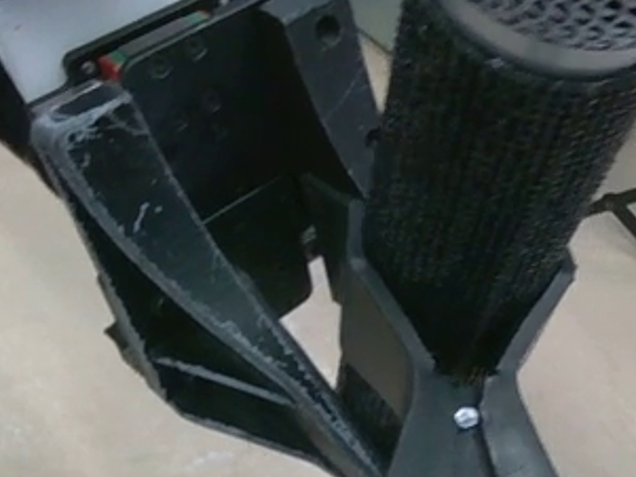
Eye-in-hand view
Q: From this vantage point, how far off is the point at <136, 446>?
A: 48.0 cm
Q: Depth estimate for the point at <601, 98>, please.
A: 11.9 cm
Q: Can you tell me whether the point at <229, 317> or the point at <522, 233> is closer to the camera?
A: The point at <522, 233>
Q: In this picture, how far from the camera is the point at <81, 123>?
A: 22.0 cm
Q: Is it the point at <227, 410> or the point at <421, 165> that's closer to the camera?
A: The point at <421, 165>
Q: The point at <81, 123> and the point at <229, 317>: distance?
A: 5.5 cm
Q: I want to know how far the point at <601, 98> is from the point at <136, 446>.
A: 40.3 cm
